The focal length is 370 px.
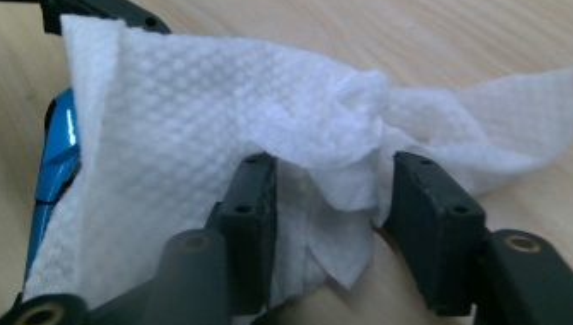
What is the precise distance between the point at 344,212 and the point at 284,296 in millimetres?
28

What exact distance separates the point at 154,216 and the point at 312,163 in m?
0.035

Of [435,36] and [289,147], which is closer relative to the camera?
[289,147]

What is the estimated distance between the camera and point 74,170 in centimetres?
11.7

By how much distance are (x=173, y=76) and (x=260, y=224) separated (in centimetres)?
3.8

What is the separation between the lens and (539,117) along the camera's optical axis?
90mm

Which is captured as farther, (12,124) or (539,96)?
(12,124)

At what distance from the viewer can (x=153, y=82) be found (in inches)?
3.10

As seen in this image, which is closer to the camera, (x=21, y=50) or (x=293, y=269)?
(x=293, y=269)

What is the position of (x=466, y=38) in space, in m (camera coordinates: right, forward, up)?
(0.064, 0.130, 0.045)

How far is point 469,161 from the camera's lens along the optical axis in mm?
90

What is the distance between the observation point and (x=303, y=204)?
0.094 m

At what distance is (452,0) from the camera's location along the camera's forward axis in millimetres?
137

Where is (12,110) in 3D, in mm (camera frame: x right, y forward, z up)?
(-119, 166, 23)

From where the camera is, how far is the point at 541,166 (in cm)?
10.0

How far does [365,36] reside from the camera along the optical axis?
140 millimetres

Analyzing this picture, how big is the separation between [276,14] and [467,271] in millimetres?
124

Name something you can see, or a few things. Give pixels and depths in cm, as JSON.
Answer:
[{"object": "wipe", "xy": [197, 108], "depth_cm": 8.3}, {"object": "car", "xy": [60, 151], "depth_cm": 11.9}]
